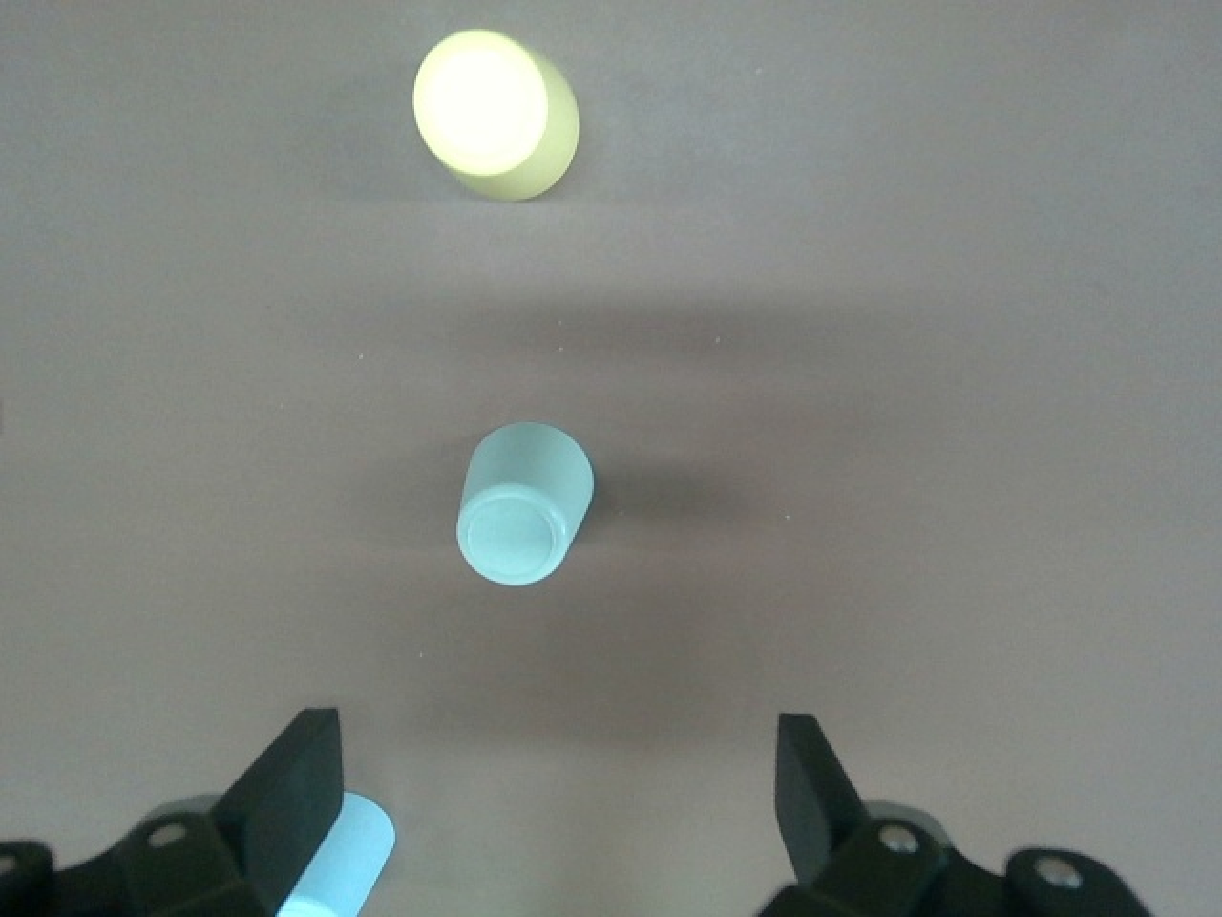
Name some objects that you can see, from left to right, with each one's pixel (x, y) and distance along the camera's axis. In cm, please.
1. light blue cylinder: [342, 872]; 48.5 cm
2. pale yellow cylinder: [493, 109]; 30.6 cm
3. light blue cylinder: [527, 491]; 36.5 cm

